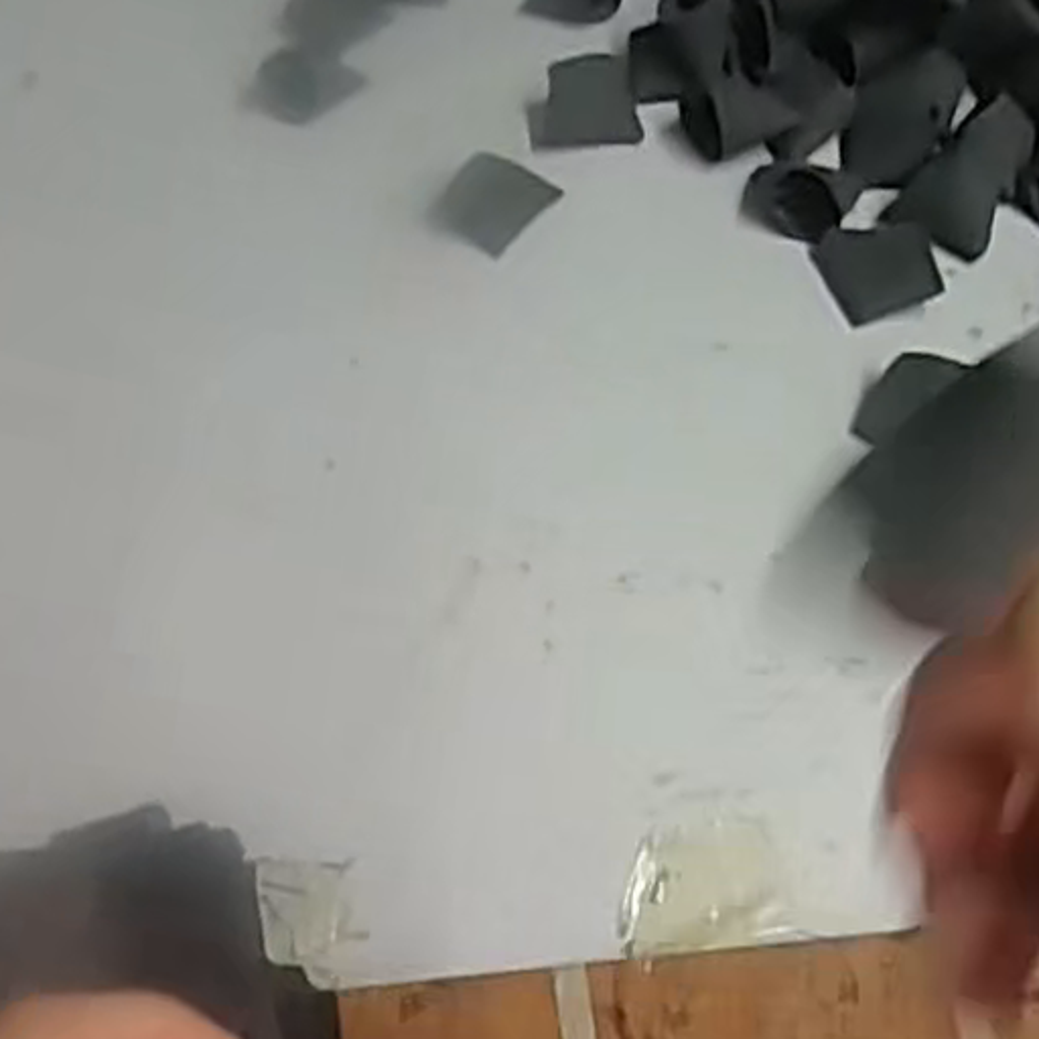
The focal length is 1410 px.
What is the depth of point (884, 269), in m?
0.544
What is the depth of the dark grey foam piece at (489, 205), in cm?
57.3
